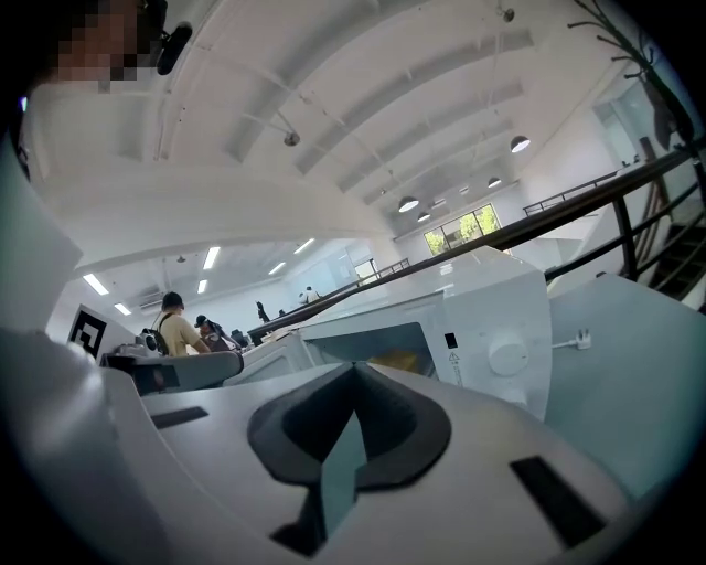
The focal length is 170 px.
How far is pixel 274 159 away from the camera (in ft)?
8.247

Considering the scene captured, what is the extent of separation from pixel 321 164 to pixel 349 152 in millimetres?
662

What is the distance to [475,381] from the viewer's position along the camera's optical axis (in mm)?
145

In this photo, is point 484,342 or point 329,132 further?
point 329,132

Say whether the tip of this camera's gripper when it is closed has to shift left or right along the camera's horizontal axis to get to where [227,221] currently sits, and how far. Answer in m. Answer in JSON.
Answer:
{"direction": "left", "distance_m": 1.689}

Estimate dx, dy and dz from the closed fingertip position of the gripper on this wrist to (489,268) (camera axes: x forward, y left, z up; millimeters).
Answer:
(59, -166, 67)

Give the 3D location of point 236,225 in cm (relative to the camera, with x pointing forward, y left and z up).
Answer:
(193.2, 161.4, 74.8)

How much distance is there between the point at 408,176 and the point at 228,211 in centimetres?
468.6

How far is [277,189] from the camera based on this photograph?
2674mm

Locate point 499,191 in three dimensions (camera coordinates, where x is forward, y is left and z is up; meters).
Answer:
(3.998, -4.687, 2.891)

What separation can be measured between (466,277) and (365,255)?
17.728ft

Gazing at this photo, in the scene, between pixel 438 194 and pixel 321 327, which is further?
pixel 438 194

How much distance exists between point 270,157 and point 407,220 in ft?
15.803

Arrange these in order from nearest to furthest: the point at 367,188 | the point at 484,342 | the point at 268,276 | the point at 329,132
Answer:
the point at 484,342 < the point at 329,132 < the point at 367,188 < the point at 268,276

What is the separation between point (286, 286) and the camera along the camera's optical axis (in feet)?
17.501

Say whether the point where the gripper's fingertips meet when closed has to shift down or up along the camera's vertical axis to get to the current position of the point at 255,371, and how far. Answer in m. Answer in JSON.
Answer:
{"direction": "down", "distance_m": 0.132}

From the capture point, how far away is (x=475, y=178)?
13.476 feet

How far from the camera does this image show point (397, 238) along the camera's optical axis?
6.033 metres

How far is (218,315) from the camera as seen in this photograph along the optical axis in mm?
4248

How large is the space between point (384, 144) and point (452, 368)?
4415 millimetres

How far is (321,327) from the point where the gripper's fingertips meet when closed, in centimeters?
22.0

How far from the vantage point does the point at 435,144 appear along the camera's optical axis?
326.3 cm

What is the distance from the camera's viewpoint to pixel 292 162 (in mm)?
2857

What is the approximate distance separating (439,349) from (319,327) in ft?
0.720

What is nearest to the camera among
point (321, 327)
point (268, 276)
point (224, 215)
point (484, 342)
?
point (484, 342)

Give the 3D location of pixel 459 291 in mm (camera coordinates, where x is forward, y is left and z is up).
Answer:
(146, -102, -11)

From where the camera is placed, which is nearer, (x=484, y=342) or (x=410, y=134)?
(x=484, y=342)
